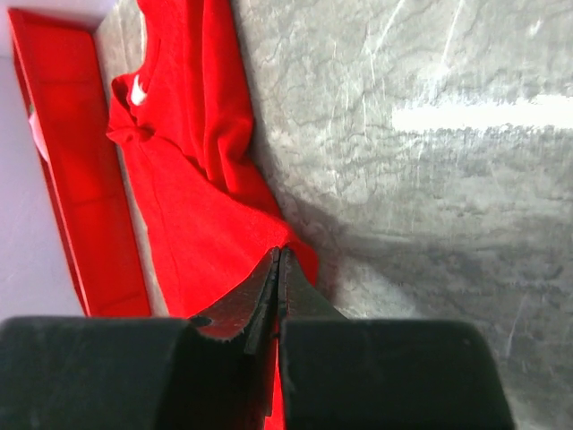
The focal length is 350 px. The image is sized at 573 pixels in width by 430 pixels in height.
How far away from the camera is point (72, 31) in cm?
40.6

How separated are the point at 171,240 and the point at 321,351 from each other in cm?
30.2

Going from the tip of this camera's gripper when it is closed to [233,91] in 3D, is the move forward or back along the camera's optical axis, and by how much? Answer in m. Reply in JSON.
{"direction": "forward", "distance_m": 0.026}

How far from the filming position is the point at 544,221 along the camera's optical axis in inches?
3.50

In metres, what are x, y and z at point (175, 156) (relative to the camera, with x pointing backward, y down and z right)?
(-0.258, -0.042, -0.087)

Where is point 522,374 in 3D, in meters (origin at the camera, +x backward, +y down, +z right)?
(-0.102, 0.047, 0.067)

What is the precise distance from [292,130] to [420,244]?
0.255ft

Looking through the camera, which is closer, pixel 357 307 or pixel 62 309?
pixel 357 307

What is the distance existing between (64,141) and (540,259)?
1.558 ft

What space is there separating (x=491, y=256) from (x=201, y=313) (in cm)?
8.2

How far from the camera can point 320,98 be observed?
0.143 m

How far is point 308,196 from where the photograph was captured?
0.163 meters

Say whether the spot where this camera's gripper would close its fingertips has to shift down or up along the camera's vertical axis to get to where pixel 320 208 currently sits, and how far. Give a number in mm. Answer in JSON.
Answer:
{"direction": "up", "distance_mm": 21}

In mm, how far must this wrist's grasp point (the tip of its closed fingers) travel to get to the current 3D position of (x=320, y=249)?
24

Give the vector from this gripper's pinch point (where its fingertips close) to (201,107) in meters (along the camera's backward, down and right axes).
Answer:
(-0.046, -0.077, -0.046)

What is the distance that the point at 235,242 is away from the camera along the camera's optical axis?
0.210 m

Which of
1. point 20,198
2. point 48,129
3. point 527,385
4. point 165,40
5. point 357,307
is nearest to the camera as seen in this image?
point 527,385

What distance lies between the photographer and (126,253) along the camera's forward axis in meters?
0.484

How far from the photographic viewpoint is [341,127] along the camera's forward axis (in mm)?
137

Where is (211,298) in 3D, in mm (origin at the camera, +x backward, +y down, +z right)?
(-268, 65, -62)

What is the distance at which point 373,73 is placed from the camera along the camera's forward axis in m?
0.120

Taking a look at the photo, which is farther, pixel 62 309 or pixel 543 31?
pixel 62 309

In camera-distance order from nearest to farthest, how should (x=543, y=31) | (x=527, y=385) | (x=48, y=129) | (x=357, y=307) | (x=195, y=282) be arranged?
(x=543, y=31) → (x=527, y=385) → (x=357, y=307) → (x=195, y=282) → (x=48, y=129)

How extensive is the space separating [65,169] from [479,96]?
45.7 centimetres

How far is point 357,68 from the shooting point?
125mm

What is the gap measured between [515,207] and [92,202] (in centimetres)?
47.1

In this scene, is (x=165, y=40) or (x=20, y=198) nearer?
(x=165, y=40)
